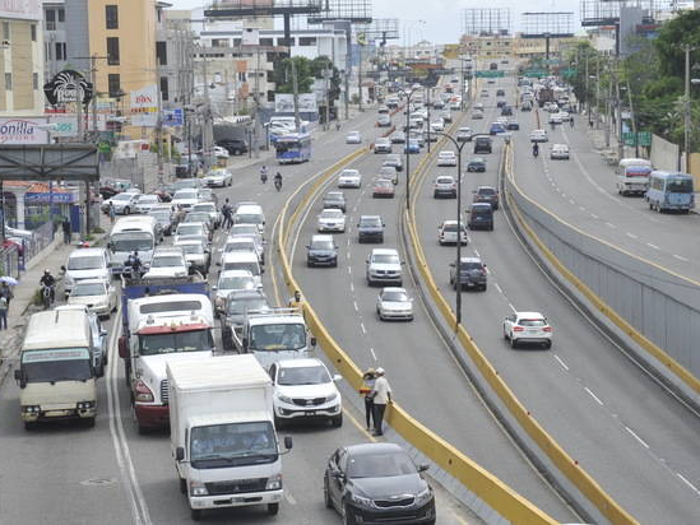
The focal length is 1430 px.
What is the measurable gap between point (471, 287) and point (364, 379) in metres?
28.3

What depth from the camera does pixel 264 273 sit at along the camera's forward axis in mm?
62190

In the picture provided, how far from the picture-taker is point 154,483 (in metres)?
28.5

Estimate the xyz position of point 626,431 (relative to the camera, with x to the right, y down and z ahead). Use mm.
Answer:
(7565, 4619, 39031)

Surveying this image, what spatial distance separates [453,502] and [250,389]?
4.30 meters

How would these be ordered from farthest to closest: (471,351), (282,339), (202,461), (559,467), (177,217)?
(177,217), (471,351), (282,339), (559,467), (202,461)

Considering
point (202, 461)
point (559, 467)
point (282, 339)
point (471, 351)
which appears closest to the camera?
point (202, 461)

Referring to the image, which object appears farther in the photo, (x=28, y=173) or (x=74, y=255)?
(x=74, y=255)

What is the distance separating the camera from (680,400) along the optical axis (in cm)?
4295

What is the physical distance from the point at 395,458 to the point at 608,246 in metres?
33.0

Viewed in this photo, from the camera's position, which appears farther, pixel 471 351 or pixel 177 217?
pixel 177 217

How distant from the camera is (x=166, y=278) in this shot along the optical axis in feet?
136

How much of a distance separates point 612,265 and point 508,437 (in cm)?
1933

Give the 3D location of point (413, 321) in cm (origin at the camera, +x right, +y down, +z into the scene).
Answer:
(247, 230, 5545)

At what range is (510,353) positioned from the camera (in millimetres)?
50235

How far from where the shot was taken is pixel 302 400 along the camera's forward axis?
33323mm

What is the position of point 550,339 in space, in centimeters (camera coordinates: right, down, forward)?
(718, 277, 5122)

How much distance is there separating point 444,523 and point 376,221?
51738 millimetres

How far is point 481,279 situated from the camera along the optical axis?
203ft

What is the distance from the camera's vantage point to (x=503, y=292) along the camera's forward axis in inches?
2456

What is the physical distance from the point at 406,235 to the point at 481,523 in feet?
173

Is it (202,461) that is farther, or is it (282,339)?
(282,339)

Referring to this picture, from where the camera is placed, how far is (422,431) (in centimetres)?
3047
